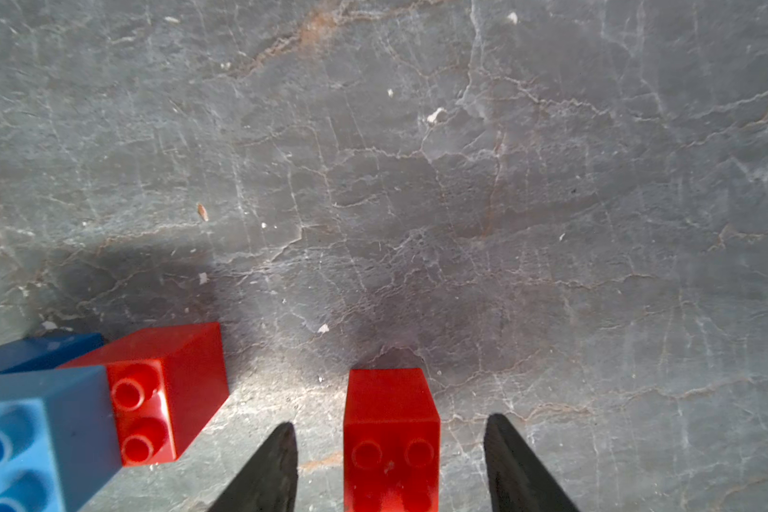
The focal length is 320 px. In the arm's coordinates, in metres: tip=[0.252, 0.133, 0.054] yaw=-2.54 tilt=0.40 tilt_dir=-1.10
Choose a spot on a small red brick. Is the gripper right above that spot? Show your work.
Small red brick: pixel (391, 435)
Spot straight below the gripper: (390, 442)
Error right in the image: about 0.001 m
Error up in the image: about 0.002 m
Image right, in the arm's axes = (cos(yaw), sin(yaw)) = (cos(-2.54), sin(-2.54)) = (-0.824, -0.566)
Image up, in the arm's axes = (-sin(yaw), cos(yaw)) = (0.566, -0.824)
Move = error right * image right + error up * image up = 0.001 * (-0.824, -0.566) + 0.002 * (0.566, -0.824) = (0.000, -0.002) m
Target = tip + move = (0.252, 0.133) + (0.000, -0.002) = (0.252, 0.131) m
Length of the move = sqrt(0.000^2 + (-0.002)^2) = 0.002 m
Lined up (within 0.02 m)? 0.002 < 0.02, so yes
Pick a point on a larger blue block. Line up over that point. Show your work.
Larger blue block: pixel (14, 449)
Spot straight below the gripper: (390, 442)
Error right in the image: about -0.088 m
Error up in the image: about 0.012 m (as if seen from straight overhead; perspective puts the point's pixel below the landing spot)
Image right, in the arm's axes = (cos(yaw), sin(yaw)) = (cos(-2.54), sin(-2.54)) = (-0.824, -0.566)
Image up, in the arm's axes = (-sin(yaw), cos(yaw)) = (0.566, -0.824)
Move = error right * image right + error up * image up = -0.088 * (-0.824, -0.566) + 0.012 * (0.566, -0.824) = (0.079, 0.040) m
Target = tip + move = (0.252, 0.133) + (0.079, 0.040) = (0.331, 0.173) m
Length of the move = sqrt(0.079^2 + 0.040^2) = 0.089 m
Lined up to begin with (within 0.02 m)? 0.089 >= 0.02, so no
